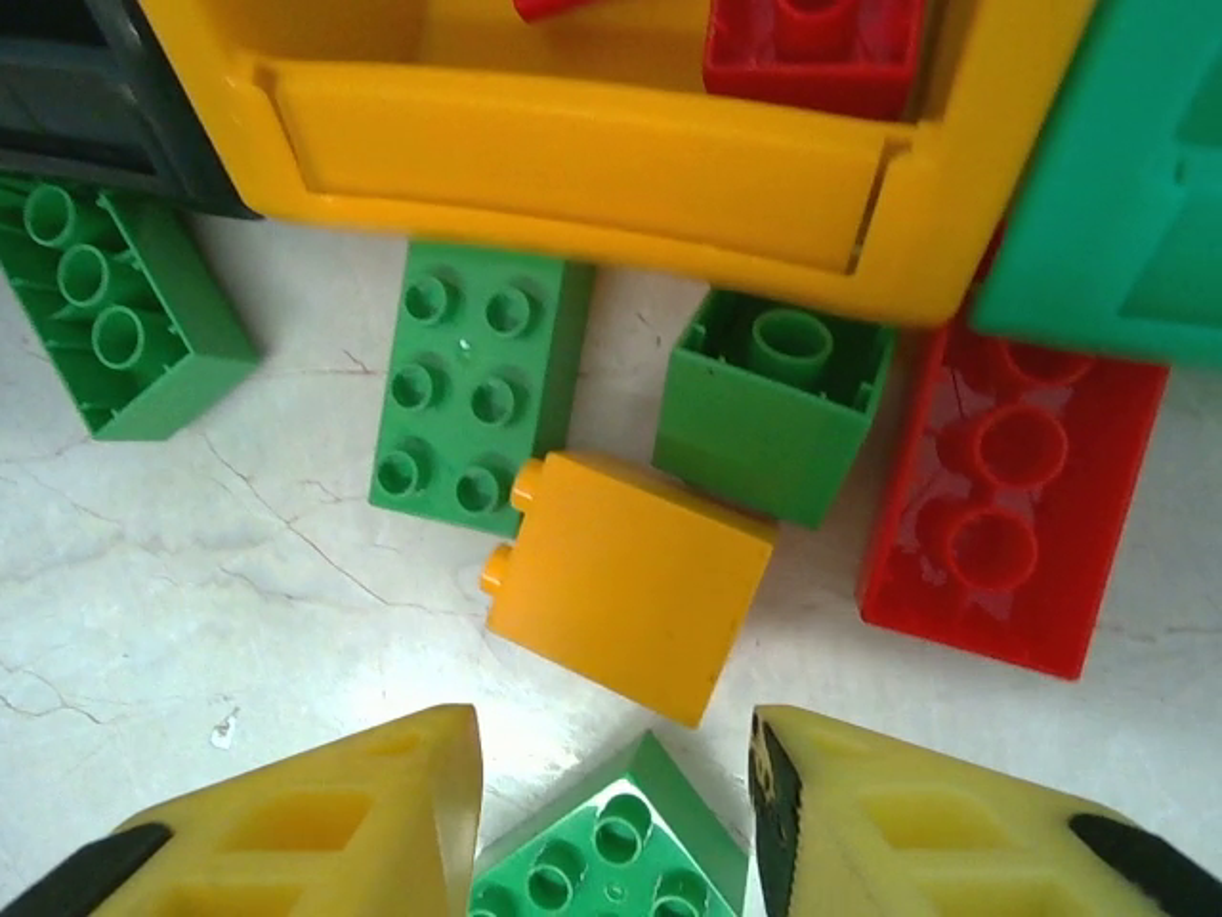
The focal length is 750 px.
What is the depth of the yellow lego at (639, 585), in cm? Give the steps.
Physical span ≈ 3.8 cm
Opposite edges: (520, 532), (740, 630)
Span in pixels = √((740 - 520)² + (630 - 532)²) = 241 px
Distance = focal length × physical span / span in pixels = 750 × 3.8 / 241 = 11.8 cm
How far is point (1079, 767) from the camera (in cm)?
13.0
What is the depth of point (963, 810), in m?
0.07
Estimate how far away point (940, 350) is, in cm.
11.3
